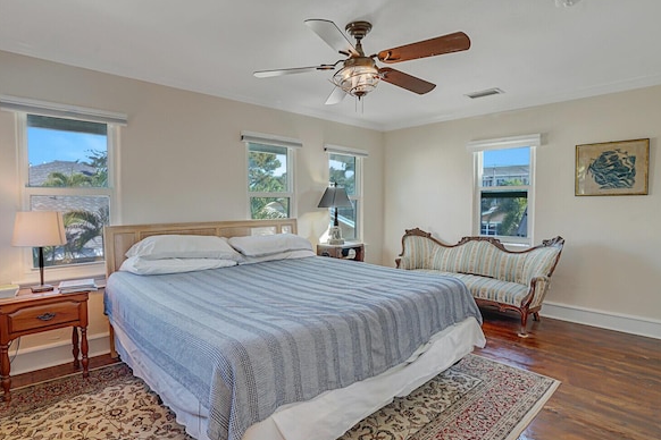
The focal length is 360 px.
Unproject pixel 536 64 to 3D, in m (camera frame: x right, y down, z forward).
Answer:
(1.78, -1.35, 3.21)

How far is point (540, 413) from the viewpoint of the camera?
229 centimetres

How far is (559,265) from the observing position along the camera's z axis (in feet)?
13.7

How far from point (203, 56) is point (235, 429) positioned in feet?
8.91

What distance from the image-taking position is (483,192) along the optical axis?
4.85 m

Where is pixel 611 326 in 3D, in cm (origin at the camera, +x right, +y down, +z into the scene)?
(289, 109, 386)

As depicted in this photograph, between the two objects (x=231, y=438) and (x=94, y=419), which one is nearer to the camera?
(x=231, y=438)

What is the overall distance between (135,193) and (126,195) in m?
0.08

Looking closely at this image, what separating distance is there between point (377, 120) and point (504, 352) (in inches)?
137

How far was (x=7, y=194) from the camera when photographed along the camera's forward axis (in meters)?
2.68

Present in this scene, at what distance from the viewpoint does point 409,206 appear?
5528 mm

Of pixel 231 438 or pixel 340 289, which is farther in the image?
pixel 340 289

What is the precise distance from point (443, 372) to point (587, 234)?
248 cm

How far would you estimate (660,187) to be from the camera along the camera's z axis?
359 centimetres

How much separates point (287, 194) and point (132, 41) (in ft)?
7.69

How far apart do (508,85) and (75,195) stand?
13.8ft

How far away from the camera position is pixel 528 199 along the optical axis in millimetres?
4456

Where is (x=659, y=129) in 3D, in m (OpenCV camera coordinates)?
(3.14, -0.87, 3.59)

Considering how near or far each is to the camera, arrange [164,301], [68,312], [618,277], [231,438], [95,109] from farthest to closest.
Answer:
[618,277] → [95,109] → [68,312] → [164,301] → [231,438]

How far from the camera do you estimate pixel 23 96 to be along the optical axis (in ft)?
8.90

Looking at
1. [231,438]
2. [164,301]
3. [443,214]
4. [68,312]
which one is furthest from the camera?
[443,214]

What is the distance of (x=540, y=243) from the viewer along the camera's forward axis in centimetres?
433

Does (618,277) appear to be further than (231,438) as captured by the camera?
Yes
